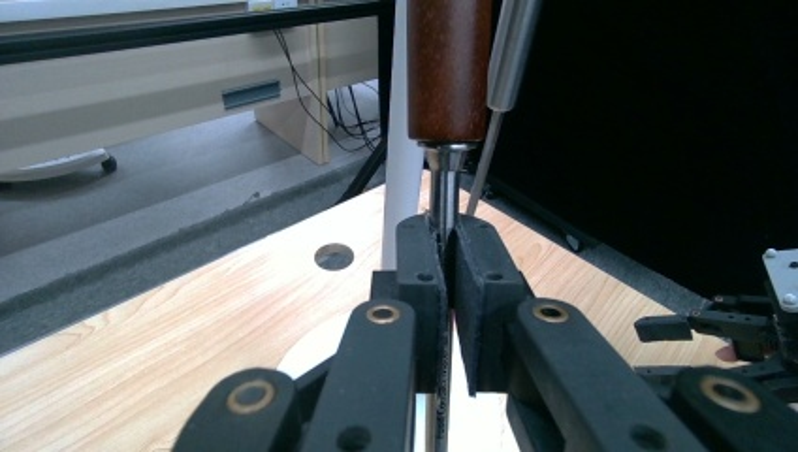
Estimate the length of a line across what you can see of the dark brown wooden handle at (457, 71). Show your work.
True size ~ 1.8 cm
Opposite edges: (409, 71), (486, 71)
Size in pixels = 486 - 409 = 77 px
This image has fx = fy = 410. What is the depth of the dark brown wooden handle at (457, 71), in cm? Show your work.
Depth = focal length * true size / size in pixels = 410 * 1.8 / 77 = 9.6 cm
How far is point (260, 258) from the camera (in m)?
0.503
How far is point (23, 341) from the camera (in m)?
1.055
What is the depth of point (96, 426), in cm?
33.9
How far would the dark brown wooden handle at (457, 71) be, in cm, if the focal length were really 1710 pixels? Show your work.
Depth = focal length * true size / size in pixels = 1710 * 1.8 / 77 = 40.0 cm
